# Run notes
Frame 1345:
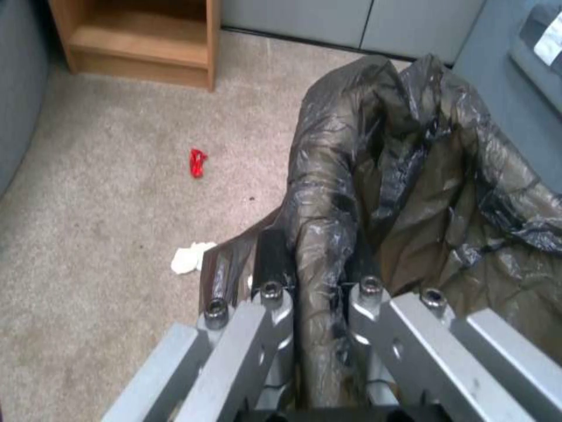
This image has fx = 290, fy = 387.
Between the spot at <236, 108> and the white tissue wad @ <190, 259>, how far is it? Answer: Best guess: 433 millimetres.
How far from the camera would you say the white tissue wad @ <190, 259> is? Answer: Around 600 millimetres.
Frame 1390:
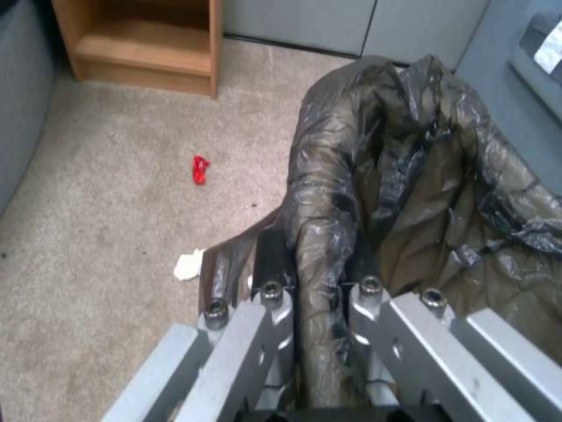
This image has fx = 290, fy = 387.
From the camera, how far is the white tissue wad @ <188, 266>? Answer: Looks like 606 millimetres.
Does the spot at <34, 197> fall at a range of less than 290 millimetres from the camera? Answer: no
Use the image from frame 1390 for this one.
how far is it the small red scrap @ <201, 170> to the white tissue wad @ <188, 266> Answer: Roughly 225 millimetres in a straight line.
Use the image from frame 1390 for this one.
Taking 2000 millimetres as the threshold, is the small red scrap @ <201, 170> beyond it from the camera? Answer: no
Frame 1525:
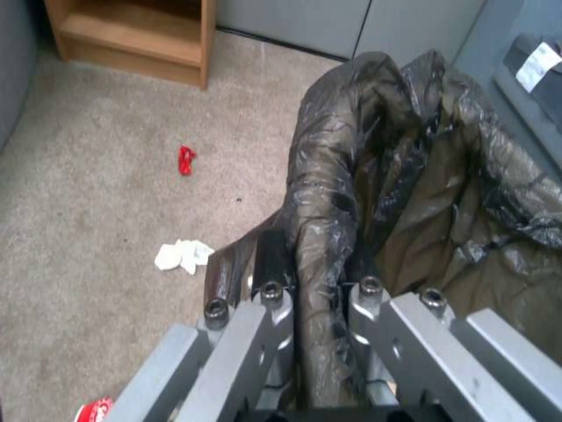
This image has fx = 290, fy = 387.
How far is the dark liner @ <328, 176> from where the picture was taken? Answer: 130 millimetres.
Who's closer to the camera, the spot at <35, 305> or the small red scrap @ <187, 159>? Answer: Closer: the spot at <35, 305>
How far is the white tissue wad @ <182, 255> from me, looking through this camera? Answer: The white tissue wad @ <182, 255> sits about 599 millimetres away.
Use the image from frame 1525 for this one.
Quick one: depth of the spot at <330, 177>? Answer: It's roughly 130 millimetres from the lens.
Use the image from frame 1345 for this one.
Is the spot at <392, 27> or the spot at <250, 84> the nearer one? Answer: The spot at <250, 84>, I think.
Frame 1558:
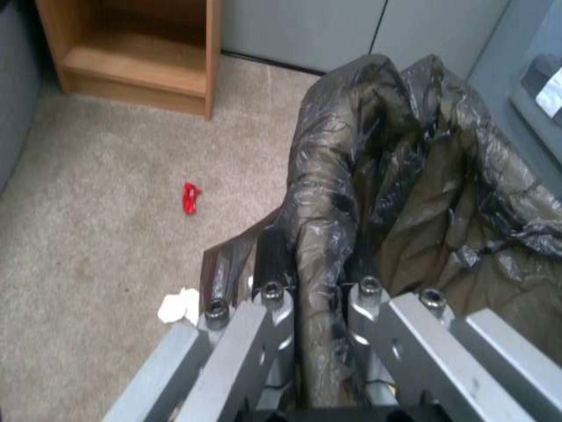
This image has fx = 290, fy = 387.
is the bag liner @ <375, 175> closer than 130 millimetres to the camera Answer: no
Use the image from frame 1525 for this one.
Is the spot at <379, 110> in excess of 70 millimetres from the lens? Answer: yes
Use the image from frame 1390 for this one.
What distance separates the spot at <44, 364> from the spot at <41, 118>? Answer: I'd say 465 millimetres.
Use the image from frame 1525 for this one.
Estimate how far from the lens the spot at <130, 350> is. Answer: That's 502 millimetres.
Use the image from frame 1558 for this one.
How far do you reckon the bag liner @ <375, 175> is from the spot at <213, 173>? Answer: Best guess: 657 millimetres.
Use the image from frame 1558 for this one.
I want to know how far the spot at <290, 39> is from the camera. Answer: Close to 1103 millimetres.
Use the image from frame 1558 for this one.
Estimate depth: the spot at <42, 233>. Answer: The spot at <42, 233> sits about 591 millimetres away.
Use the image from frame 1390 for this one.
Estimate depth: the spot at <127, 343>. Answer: 522 millimetres.
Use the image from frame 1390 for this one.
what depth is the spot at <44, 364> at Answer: Estimated at 482 millimetres.
